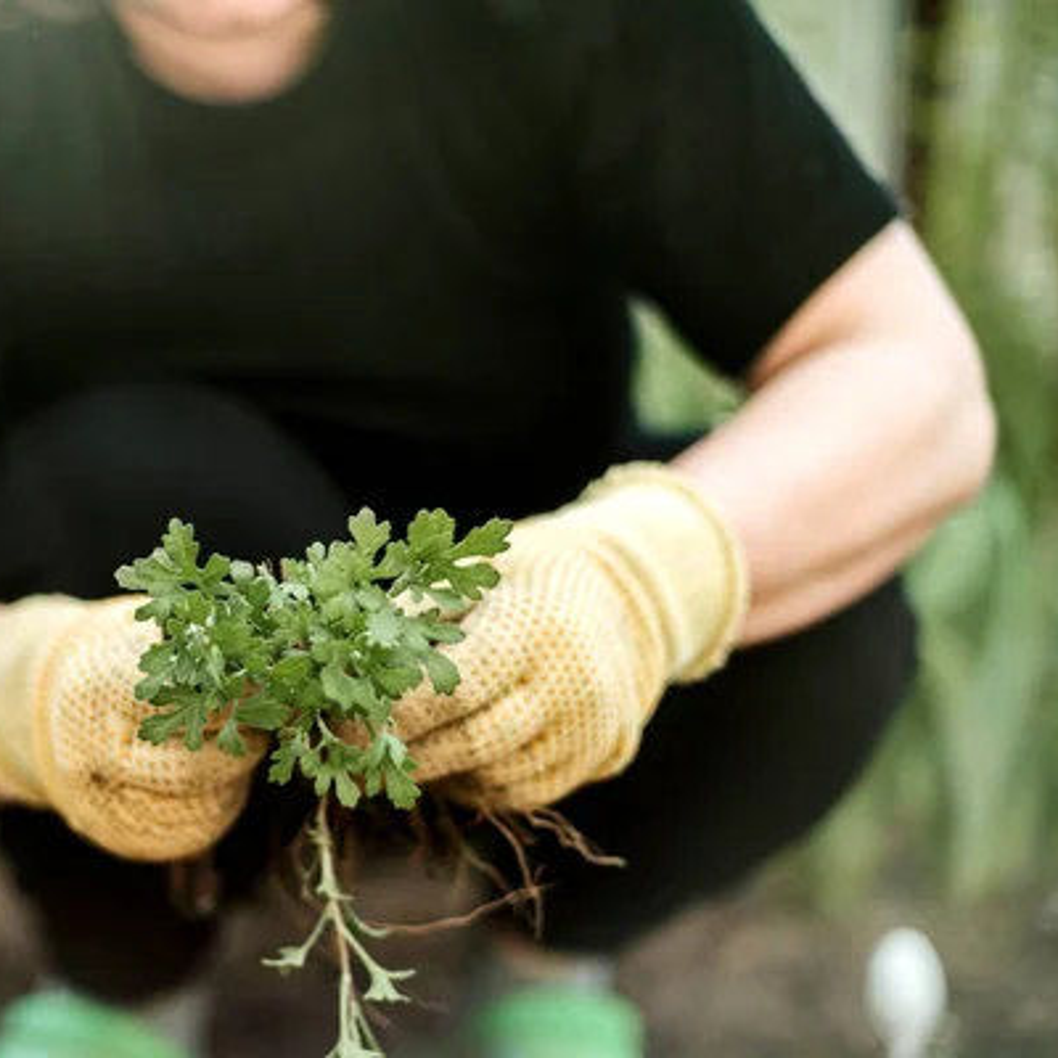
> Can you estimate how far the knitted glove cuff at column 675, row 559 is from the yellow gardening glove at column 580, row 641 in centimetres? Answer in JSON.
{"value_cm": 8.1}
> Estimate depth: the yellow gardening glove at column 580, row 641. I need it in centimetres. Answer in JSON.
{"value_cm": 104.9}
> Taking depth into account, what's the distance between point column 749, row 546 and the exposed root at column 458, row 919 in centimetres? Answer in JSON.
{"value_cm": 20.2}
> Say whether the knitted glove cuff at column 675, row 559 is located less than 60 cm from the camera that shot this. Answer in JSON.
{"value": false}
